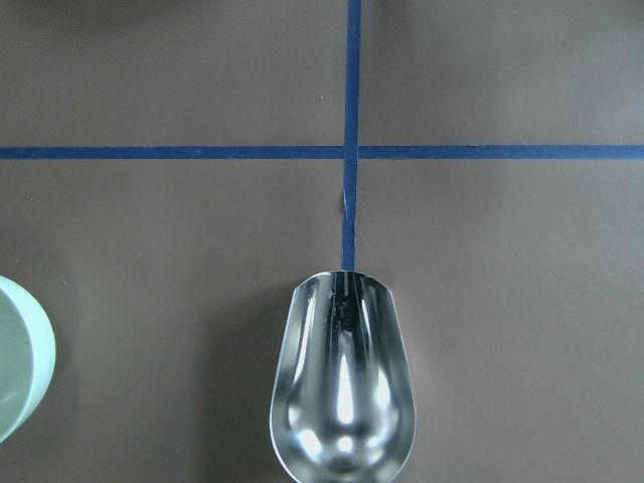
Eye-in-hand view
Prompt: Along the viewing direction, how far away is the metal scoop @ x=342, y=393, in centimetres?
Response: 32.4

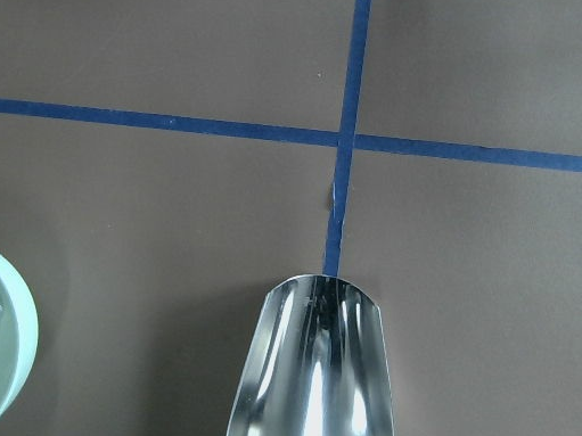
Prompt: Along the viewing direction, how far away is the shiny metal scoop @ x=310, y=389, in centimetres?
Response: 32.1

